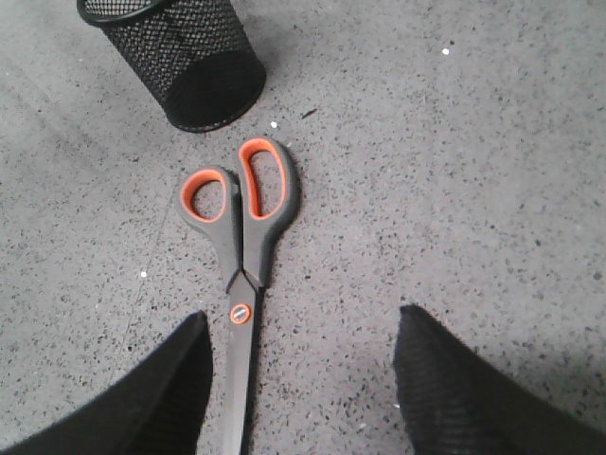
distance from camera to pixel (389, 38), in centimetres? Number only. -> 33.1
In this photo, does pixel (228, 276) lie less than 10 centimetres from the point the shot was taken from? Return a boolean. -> false
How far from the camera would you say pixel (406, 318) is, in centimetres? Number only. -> 10.6
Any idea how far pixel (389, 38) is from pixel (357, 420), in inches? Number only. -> 10.0
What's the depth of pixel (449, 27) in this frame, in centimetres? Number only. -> 31.8
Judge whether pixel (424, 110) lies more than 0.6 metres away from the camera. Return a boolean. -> false
